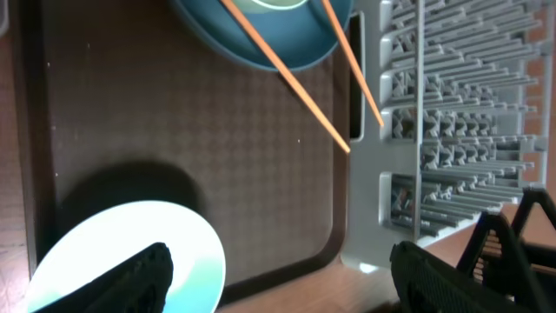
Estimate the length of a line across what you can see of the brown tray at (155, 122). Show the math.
Real span ≈ 29.7 cm
Edge pixels: (21, 153), (343, 153)
Span in the image = 343 − 21 = 322 px
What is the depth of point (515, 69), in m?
0.572
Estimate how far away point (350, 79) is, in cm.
33.9
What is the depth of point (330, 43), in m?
0.269
